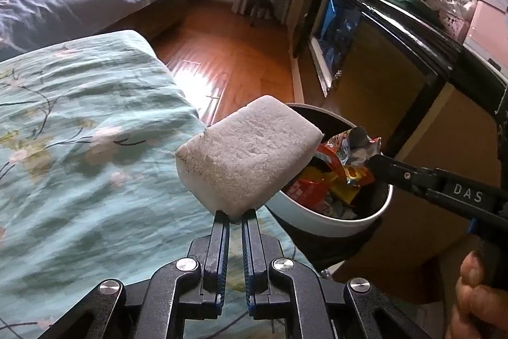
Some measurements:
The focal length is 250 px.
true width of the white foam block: 5.1 cm
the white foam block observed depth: 12.3 cm
